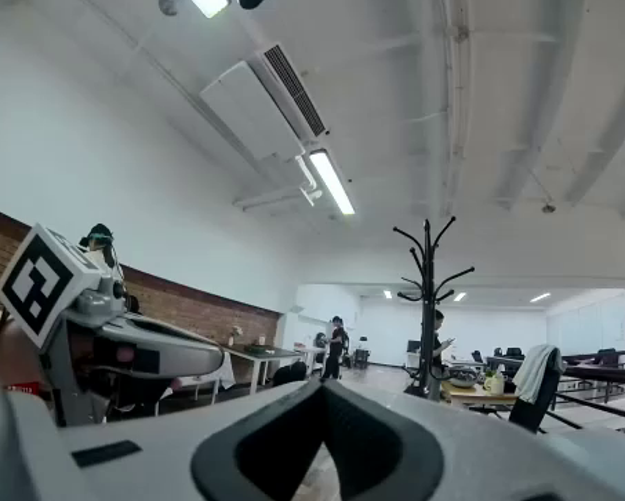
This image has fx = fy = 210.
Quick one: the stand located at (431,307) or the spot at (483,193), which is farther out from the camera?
My answer is the spot at (483,193).
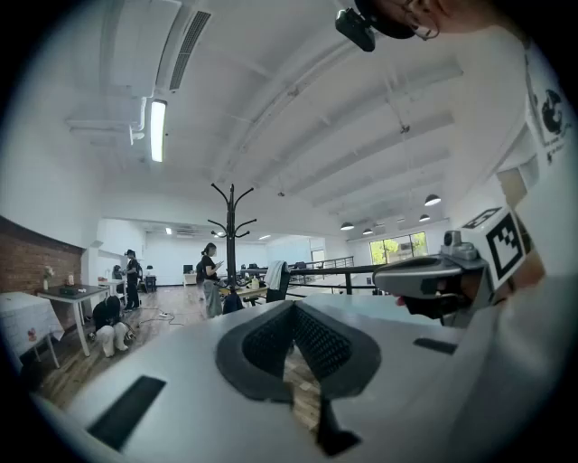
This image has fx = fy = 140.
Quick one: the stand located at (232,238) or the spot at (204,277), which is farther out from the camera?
My answer is the spot at (204,277).
